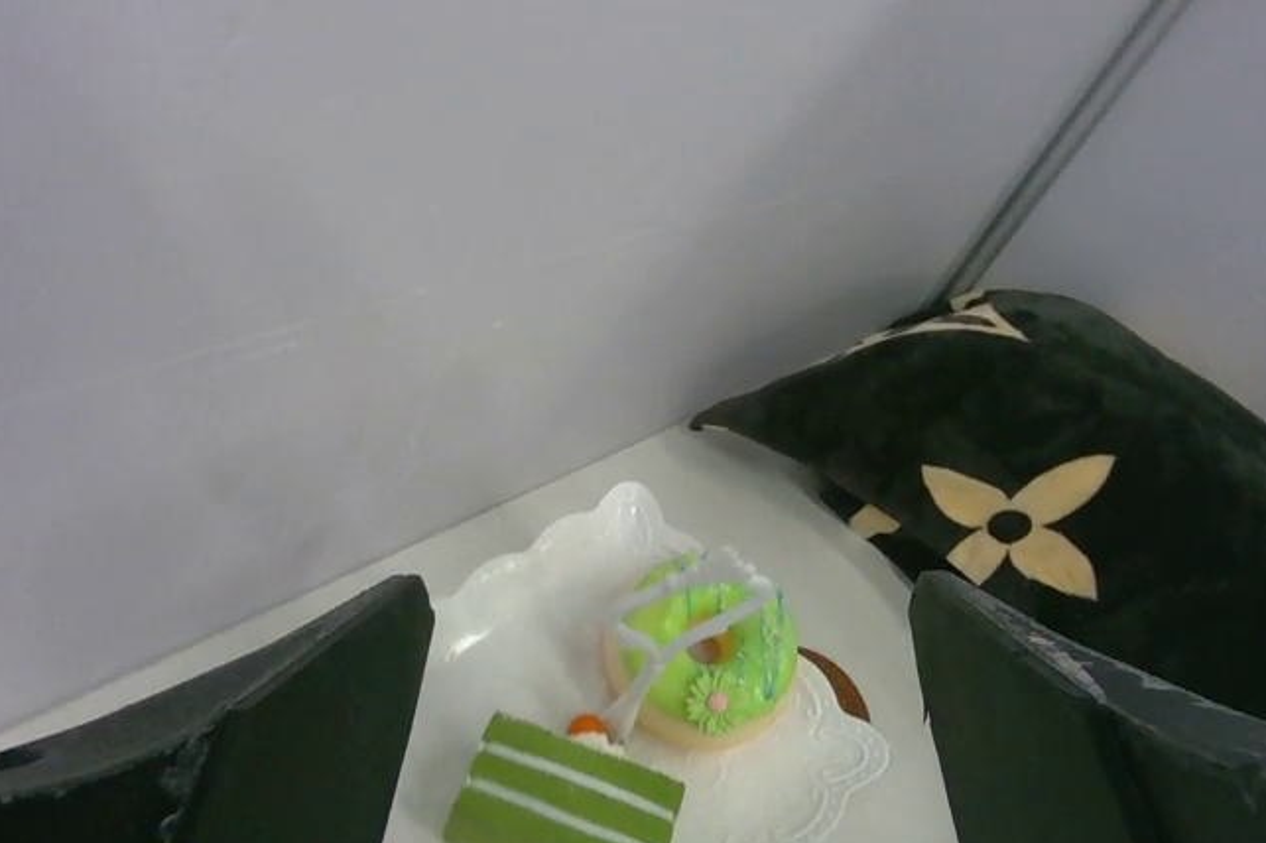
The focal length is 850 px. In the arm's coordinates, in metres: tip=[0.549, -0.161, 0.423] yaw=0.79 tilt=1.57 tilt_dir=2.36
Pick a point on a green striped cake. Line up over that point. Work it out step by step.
Green striped cake: at (564, 812)
Spot straight below the gripper: (551, 816)
Error right in the picture: about 0.004 m
Error up in the picture: about 0.002 m
Picture right, in the arm's axes = (cos(yaw), sin(yaw)) = (cos(0.79), sin(0.79)) = (0.704, 0.710)
Picture up, in the arm's axes = (-sin(yaw), cos(yaw)) = (-0.710, 0.704)
Move = error right * picture right + error up * picture up = 0.004 * (0.704, 0.710) + 0.002 * (-0.710, 0.704) = (0.001, 0.004) m
New position = tip + move = (0.549, -0.161) + (0.001, 0.004) = (0.550, -0.157) m
Distance to move = sqrt(0.001^2 + 0.004^2) = 0.004 m
Already lined up (within 0.02 m)? 0.004 < 0.02, so yes
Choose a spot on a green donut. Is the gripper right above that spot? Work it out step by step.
Green donut: at (719, 694)
Spot straight below the gripper: (551, 816)
Error right in the picture: about 0.053 m
Error up in the picture: about 0.044 m
Picture right, in the arm's axes = (cos(yaw), sin(yaw)) = (cos(0.79), sin(0.79)) = (0.704, 0.710)
Picture up, in the arm's axes = (-sin(yaw), cos(yaw)) = (-0.710, 0.704)
Move = error right * picture right + error up * picture up = 0.053 * (0.704, 0.710) + 0.044 * (-0.710, 0.704) = (0.006, 0.069) m
New position = tip + move = (0.549, -0.161) + (0.006, 0.069) = (0.555, -0.092) m
Distance to move = sqrt(0.006^2 + 0.069^2) = 0.069 m
Lined up (within 0.02 m)? 0.069 >= 0.02, so no
